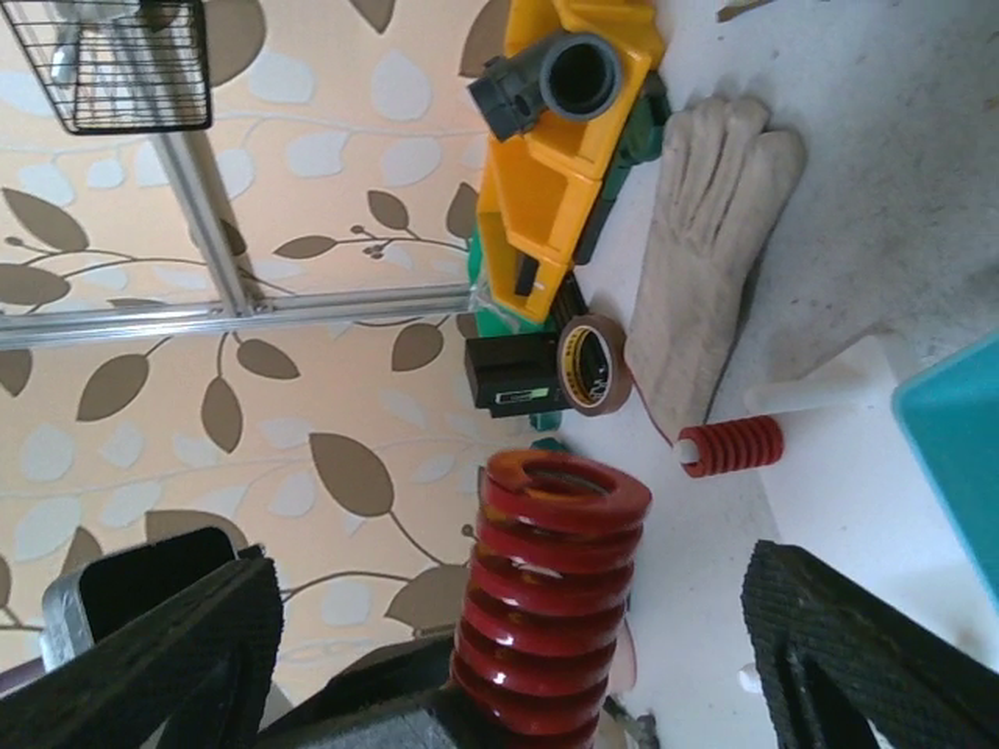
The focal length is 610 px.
the small red spring at 746,443 L/R of the gripper = right
the small red spring at 746,443 offset from the jaw tips along pointing direction (m) = 0.214
lateral move to align with the large red spring at 559,515 (m; count right as positive) = 0.009
